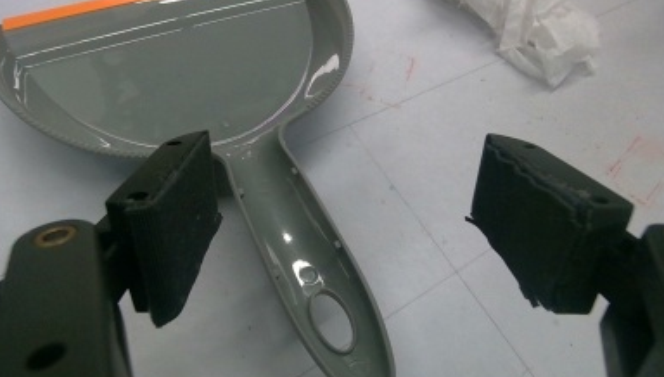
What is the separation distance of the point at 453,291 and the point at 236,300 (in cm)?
9.2

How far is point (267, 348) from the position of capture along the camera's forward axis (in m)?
0.141

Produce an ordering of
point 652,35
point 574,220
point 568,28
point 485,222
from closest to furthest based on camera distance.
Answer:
point 574,220, point 485,222, point 568,28, point 652,35

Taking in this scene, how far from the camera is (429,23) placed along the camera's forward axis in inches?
9.76

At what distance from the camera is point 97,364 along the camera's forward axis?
1.88 inches

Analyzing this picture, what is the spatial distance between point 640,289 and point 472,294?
102 millimetres

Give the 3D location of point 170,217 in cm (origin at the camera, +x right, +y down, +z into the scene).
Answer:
(-3.3, 0.6, 7.6)

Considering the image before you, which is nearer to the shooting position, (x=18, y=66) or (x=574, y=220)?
(x=574, y=220)

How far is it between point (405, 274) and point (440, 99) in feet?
0.350

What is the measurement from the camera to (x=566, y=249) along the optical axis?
0.076 m

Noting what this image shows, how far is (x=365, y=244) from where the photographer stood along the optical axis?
6.58 inches

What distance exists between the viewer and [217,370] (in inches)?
5.32

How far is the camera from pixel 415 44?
236 millimetres

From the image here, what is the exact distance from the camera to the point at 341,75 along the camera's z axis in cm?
19.9

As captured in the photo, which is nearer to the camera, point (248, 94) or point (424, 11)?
point (248, 94)

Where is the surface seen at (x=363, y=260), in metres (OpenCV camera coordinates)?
(0.014, 0.031, 0.163)

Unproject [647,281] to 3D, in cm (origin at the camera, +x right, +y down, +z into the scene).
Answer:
(5.3, 1.6, 6.4)

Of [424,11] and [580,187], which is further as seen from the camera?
[424,11]

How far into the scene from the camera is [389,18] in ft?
0.802

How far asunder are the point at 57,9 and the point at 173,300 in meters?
0.215

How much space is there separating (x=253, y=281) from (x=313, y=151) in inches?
2.77

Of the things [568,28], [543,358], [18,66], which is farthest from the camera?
[568,28]

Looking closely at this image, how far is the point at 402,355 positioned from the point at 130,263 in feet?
0.365
